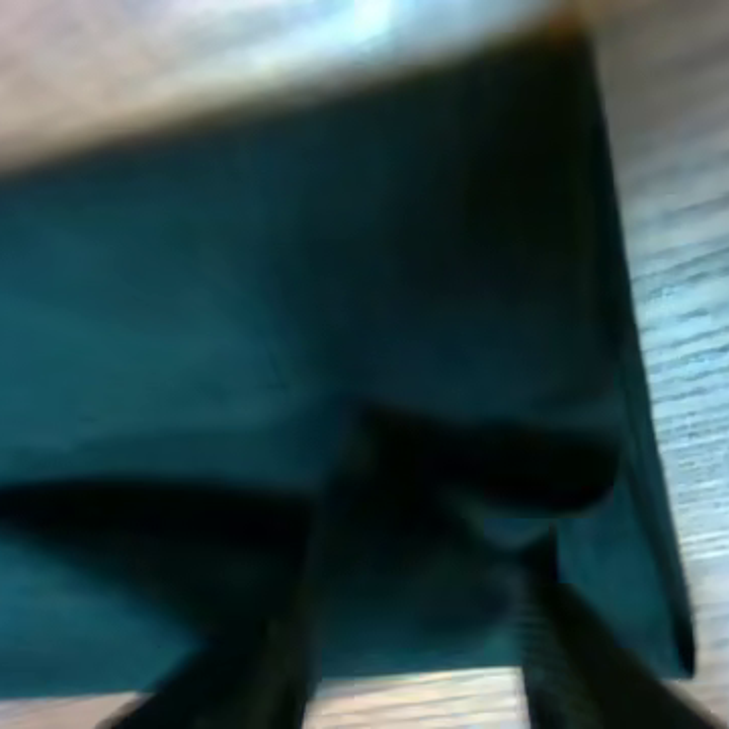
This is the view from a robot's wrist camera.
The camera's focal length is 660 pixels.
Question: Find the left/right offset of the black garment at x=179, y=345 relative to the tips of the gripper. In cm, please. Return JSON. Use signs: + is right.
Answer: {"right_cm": -4.8}

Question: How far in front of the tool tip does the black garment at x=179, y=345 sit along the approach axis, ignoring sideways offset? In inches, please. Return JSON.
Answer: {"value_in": 2.0}

